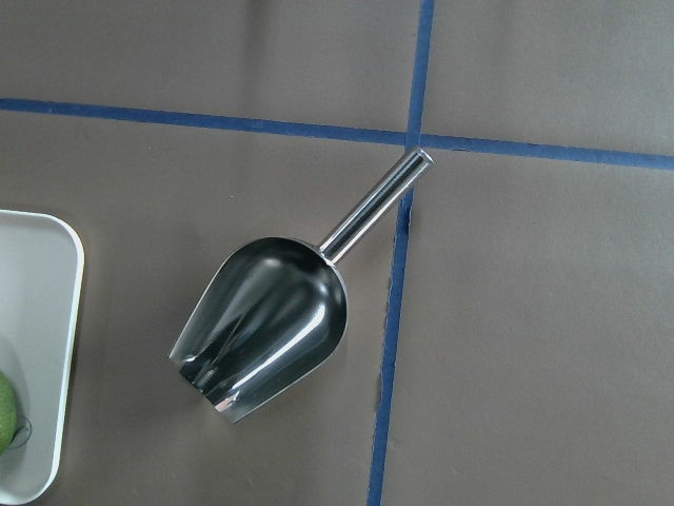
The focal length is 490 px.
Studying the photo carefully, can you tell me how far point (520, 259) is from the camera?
366 millimetres

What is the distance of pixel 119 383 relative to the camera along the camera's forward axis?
38.2cm

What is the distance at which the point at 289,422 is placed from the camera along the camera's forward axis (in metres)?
0.374

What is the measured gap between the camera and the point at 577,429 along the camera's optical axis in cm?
36.1

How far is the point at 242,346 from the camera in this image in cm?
35.0

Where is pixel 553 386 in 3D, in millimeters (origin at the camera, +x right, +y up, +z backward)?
(160, -100, -363)

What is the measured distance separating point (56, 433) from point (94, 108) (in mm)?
257

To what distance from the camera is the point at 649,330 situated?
14.15 inches

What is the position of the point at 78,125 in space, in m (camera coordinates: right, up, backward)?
(-0.208, 0.100, -0.389)

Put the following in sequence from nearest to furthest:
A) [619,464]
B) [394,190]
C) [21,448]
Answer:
[394,190] < [619,464] < [21,448]

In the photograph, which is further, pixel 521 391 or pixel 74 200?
pixel 74 200

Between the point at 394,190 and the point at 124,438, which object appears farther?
the point at 124,438

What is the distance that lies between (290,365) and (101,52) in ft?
0.950

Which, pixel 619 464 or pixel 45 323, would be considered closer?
pixel 619 464

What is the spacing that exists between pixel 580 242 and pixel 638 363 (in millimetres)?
98

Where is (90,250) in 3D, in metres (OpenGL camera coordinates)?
(-0.197, 0.001, -0.386)

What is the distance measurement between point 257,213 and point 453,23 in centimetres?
20.9

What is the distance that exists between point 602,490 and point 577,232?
0.630 feet

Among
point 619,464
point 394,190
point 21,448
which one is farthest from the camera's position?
point 21,448

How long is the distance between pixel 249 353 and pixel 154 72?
234 millimetres

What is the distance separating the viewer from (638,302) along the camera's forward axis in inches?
14.19

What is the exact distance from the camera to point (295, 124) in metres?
0.378

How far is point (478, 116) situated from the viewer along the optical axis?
14.56 inches
